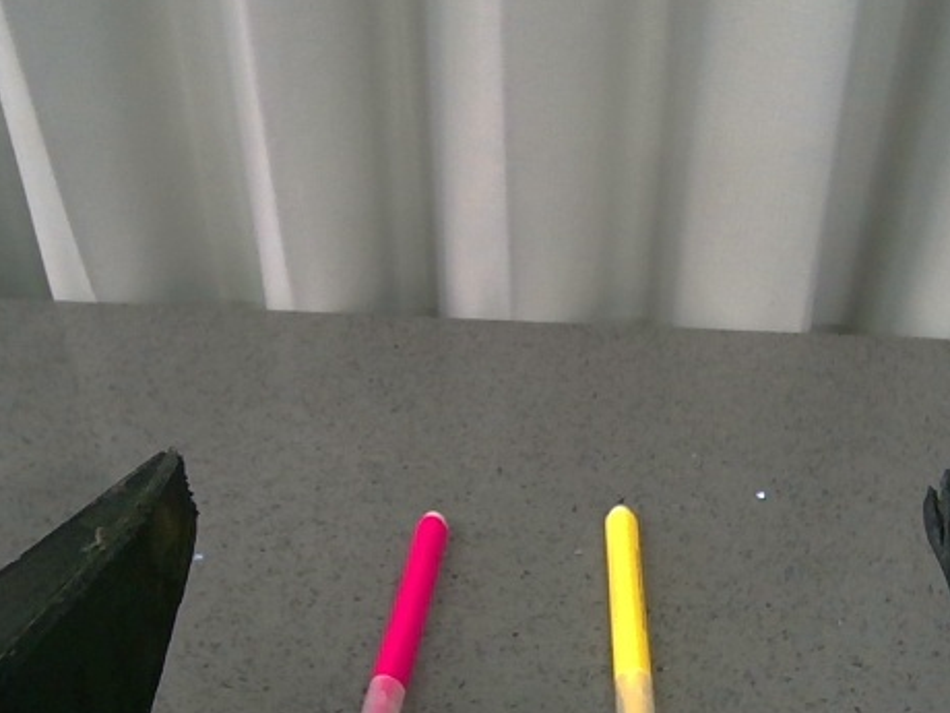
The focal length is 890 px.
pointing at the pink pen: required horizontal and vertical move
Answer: Left by 4.0 cm, down by 25.5 cm.
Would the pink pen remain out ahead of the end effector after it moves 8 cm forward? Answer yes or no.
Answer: Yes.
